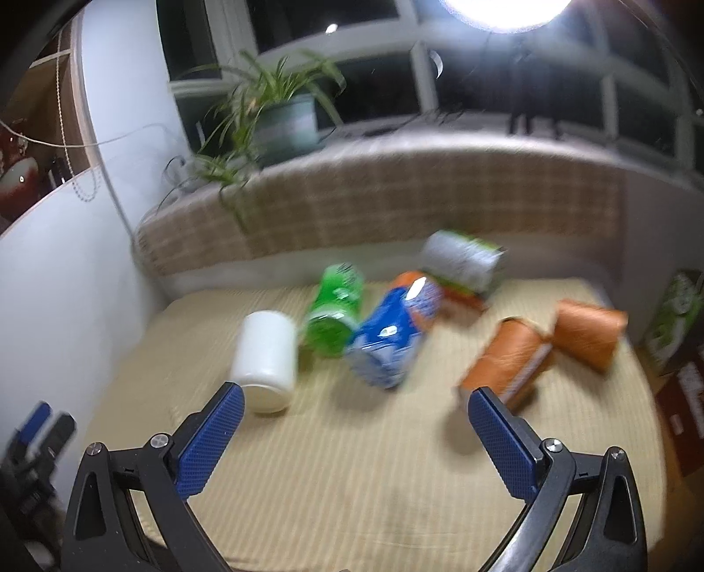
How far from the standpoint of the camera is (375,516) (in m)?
0.178

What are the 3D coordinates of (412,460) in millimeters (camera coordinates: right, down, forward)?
(52, 141, 212)

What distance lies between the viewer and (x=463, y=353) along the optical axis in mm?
289

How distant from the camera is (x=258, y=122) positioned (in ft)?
1.294

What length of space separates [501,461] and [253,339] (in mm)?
259

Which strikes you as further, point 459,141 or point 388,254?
point 388,254

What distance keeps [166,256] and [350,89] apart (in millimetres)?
927

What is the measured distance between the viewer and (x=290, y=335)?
0.991 feet

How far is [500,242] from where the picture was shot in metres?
0.358

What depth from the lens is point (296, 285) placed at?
1.589 ft

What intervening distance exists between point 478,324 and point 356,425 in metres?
0.191

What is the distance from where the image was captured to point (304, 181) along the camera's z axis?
1.145 ft

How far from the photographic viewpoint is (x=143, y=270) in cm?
50.4

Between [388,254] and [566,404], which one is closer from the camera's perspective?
[566,404]

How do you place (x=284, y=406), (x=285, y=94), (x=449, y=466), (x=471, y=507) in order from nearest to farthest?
(x=471, y=507) → (x=449, y=466) → (x=284, y=406) → (x=285, y=94)

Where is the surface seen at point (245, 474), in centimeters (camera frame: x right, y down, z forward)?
(-11.3, 17.5, 22.3)

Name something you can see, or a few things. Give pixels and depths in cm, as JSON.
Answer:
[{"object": "white cup", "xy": [266, 361], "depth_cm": 25.5}, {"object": "green bottle", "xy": [335, 310], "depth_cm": 29.4}, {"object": "grey-labelled container", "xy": [464, 260], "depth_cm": 30.2}, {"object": "orange cap", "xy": [407, 279], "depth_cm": 30.8}]
